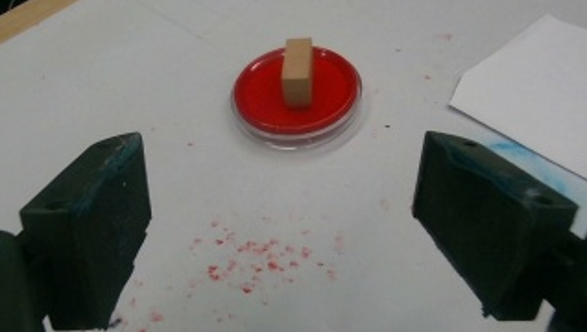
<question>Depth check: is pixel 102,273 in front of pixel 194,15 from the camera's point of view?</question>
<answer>yes</answer>
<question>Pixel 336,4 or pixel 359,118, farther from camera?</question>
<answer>pixel 336,4</answer>
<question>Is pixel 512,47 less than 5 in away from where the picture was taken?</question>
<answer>no</answer>
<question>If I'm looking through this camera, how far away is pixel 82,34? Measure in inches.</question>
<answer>approx. 13 in</answer>
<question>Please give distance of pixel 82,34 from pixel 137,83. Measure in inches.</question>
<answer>approx. 4 in</answer>
